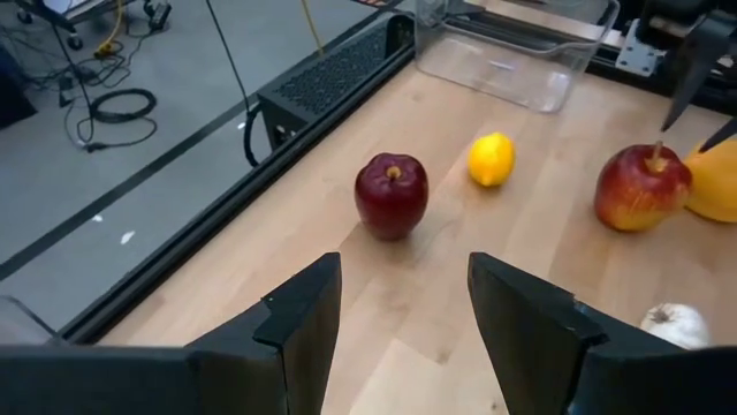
The lateral shift required before the jaws line up with the lemon at <492, 149> is 12 centimetres right.
The gap from the gripper tips to the apple at <389, 194> is around 22 centimetres.
Along where the gripper points, the separation between its tips and the lemon at <492, 149> is 31 centimetres.
